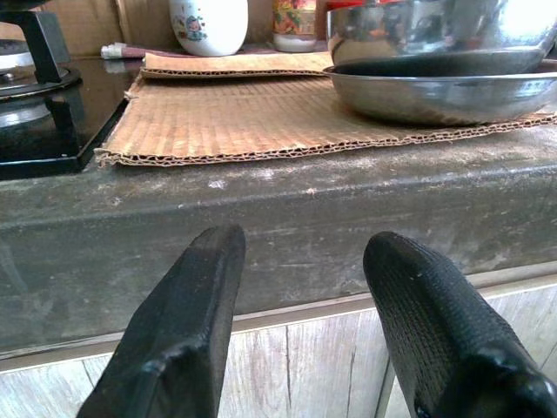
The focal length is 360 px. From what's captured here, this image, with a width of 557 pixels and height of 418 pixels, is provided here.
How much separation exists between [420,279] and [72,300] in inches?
6.46

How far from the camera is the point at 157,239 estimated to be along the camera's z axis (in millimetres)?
160

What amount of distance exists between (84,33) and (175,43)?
0.464ft

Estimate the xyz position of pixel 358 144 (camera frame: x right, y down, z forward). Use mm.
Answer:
(42, -35, 190)

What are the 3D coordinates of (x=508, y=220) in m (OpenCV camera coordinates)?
(0.131, 0.006, 0.202)

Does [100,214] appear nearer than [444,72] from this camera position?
Yes

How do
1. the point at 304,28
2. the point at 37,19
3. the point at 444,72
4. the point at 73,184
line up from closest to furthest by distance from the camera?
the point at 73,184 < the point at 444,72 < the point at 37,19 < the point at 304,28

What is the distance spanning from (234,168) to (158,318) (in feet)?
0.406

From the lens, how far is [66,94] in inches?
12.64

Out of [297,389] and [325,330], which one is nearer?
[325,330]

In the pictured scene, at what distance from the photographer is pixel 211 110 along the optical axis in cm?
26.5

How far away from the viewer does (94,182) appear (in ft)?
0.558

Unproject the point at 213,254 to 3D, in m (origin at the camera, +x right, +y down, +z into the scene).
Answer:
(-0.015, 0.010, 0.079)

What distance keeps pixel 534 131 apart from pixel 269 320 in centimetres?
21.0

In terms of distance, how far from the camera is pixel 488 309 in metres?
0.062

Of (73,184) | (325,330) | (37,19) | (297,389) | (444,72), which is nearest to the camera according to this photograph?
(73,184)

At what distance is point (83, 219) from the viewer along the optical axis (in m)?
0.149

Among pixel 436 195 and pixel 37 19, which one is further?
pixel 37 19

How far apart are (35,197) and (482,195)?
22.1cm

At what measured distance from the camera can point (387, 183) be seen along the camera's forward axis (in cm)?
17.3

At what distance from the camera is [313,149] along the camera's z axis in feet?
0.607

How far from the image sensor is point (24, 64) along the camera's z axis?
335 millimetres

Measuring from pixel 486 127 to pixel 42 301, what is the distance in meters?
0.251
